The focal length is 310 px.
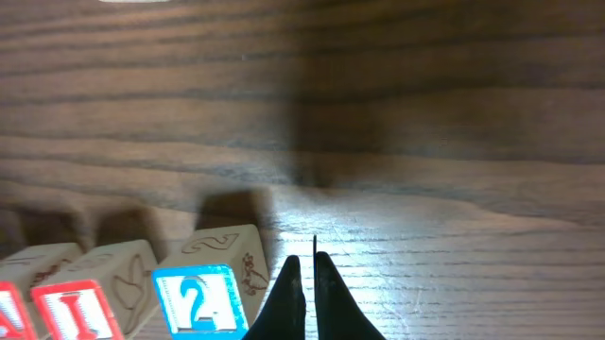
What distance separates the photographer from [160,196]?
13.0cm

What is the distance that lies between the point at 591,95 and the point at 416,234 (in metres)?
0.07

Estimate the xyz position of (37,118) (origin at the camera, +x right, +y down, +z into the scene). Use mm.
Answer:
(-112, -21, 130)

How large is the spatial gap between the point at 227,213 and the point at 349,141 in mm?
58

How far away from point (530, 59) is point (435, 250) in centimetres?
7.3

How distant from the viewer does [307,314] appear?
0.438 ft

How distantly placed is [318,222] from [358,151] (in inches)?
1.28

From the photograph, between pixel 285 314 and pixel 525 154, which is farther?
pixel 525 154

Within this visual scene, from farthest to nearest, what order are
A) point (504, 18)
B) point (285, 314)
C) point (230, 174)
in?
point (230, 174) → point (504, 18) → point (285, 314)

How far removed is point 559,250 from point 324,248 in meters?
0.09

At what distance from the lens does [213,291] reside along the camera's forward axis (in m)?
0.10

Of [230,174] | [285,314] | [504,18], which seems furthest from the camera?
[230,174]

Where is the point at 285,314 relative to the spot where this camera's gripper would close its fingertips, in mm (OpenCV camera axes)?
(-3, -5, -33)

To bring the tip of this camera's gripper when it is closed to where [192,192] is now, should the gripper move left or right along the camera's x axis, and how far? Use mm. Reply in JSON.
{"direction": "left", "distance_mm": 44}

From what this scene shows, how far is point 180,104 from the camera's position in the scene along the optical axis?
0.389 feet

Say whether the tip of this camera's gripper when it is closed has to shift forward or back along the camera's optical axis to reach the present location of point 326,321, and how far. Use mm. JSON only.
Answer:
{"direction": "back", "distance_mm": 35}

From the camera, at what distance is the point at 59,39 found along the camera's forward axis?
11.9cm

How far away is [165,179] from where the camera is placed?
0.13 meters

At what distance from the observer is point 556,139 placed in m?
0.10

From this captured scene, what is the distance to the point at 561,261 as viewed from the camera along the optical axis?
0.11m

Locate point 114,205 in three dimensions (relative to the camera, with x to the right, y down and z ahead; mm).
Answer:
(-82, 16, 135)

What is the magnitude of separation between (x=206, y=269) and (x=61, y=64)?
102 millimetres

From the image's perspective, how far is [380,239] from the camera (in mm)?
120

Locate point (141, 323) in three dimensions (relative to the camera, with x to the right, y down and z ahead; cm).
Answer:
(-6.3, 6.2, 12.1)

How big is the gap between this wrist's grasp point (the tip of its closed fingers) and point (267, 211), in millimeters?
37

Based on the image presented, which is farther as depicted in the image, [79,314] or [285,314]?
[79,314]
